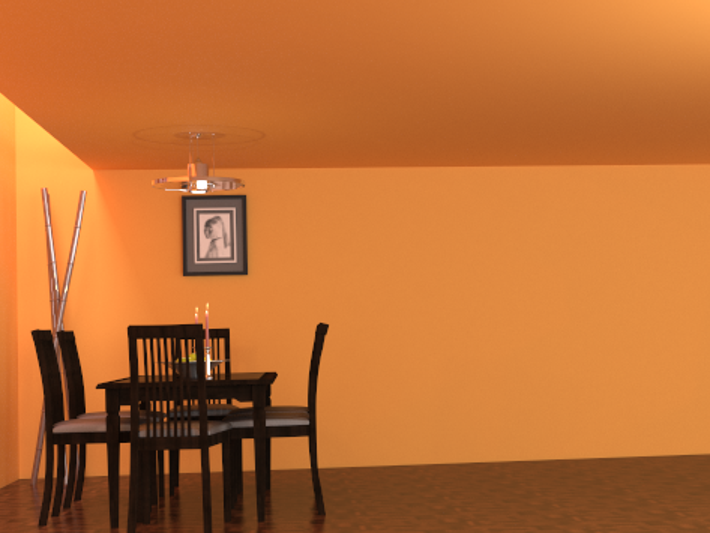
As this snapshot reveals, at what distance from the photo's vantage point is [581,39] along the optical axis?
4441 millimetres

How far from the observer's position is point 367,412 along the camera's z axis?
7626 millimetres

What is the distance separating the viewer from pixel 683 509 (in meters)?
5.32

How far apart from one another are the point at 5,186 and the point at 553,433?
132 inches

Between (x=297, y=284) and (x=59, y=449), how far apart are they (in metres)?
2.18

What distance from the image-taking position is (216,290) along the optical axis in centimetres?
763

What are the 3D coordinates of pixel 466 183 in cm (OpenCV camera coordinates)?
(65, -48, 772)

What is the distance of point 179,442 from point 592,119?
95.5 inches

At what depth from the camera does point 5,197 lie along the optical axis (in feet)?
24.0

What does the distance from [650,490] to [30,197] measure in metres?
3.81

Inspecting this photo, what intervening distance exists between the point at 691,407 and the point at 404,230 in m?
1.98

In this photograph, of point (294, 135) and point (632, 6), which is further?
point (294, 135)

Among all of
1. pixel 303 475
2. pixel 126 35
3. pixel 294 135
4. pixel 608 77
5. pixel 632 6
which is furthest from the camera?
pixel 303 475

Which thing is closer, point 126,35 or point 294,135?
point 126,35

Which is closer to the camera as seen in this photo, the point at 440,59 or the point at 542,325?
the point at 440,59

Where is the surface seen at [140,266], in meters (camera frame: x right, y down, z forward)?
(-1.20, 0.00, 7.62)

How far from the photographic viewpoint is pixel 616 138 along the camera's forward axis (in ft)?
22.0

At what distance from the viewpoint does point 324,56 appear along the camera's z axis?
15.3 feet

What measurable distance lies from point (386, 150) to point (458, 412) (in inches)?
64.2

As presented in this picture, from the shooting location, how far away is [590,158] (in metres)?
7.45

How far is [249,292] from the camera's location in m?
7.64

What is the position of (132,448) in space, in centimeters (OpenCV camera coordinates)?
(-84, 69, 511)

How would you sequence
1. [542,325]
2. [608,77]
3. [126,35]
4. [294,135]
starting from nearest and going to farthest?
[126,35]
[608,77]
[294,135]
[542,325]
